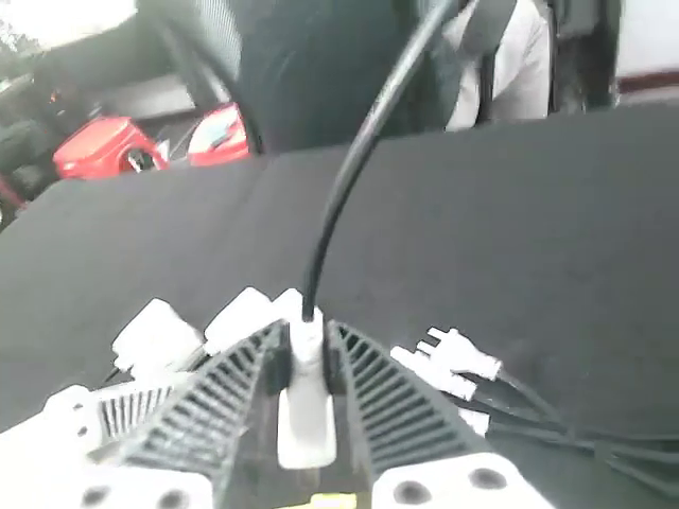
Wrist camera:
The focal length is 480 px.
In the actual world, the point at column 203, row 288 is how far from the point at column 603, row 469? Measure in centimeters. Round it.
Roughly 29 centimeters.
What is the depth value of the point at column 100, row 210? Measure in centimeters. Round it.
It's about 50 centimeters away.
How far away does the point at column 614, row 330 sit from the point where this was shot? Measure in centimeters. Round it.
26 centimeters.
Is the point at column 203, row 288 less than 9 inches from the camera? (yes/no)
No.
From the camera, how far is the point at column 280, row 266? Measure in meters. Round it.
Roughly 0.37 meters.
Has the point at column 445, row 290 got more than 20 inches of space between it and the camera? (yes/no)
No.
